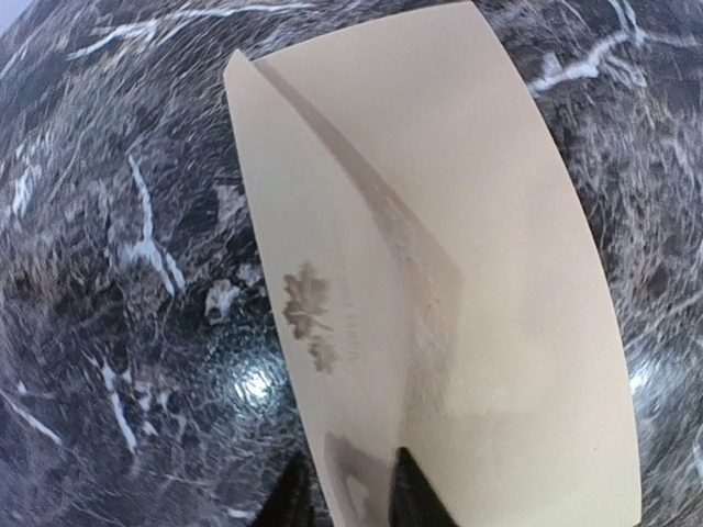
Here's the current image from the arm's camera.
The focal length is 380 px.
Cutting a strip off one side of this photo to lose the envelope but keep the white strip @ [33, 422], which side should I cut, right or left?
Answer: right
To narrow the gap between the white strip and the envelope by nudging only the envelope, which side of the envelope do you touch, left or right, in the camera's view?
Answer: right
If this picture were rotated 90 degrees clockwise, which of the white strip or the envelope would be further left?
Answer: the white strip
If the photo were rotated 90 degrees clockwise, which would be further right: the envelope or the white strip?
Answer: the envelope
